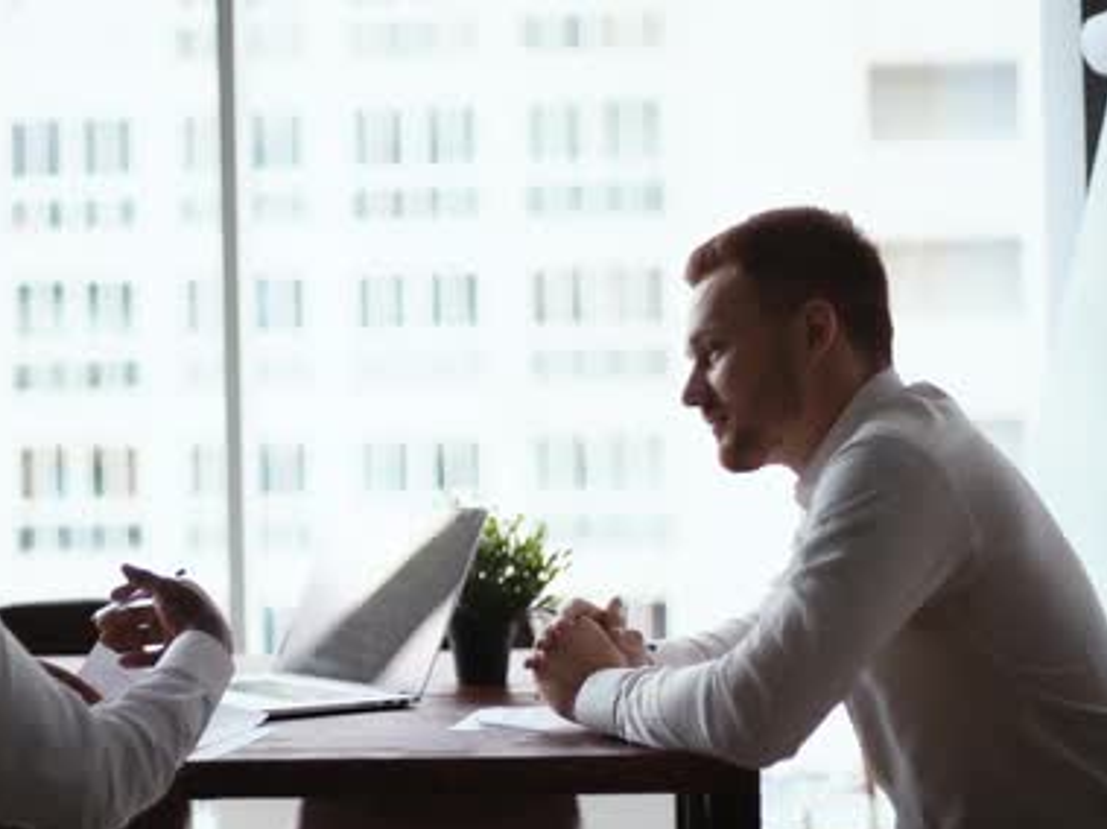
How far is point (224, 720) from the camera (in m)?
1.82
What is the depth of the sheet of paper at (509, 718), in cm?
177.4
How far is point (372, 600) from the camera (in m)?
2.01
